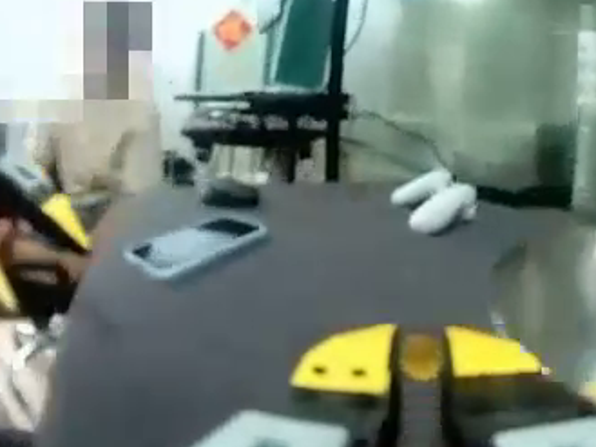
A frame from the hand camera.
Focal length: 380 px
So how far away from us is point (558,183) in this picture? Answer: 0.573m.
What depth would a depth sensor at the camera report for point (417,96)? Answer: 1.015m.
What is the distance between the camera and point (444,196)? Answer: 0.476m.
which is deeper point (544,78) or point (321,96) Answer: Point (321,96).
